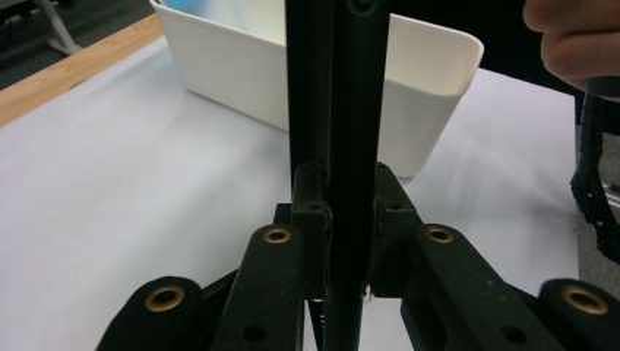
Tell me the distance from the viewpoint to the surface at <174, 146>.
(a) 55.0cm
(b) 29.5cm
b
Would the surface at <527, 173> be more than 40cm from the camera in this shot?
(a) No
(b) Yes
a
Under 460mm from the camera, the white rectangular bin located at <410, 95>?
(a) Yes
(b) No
a
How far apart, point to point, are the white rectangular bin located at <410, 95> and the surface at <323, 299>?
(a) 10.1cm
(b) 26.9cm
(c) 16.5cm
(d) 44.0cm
c
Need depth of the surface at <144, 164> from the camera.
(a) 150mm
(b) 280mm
b
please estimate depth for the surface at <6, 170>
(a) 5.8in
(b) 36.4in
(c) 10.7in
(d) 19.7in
c
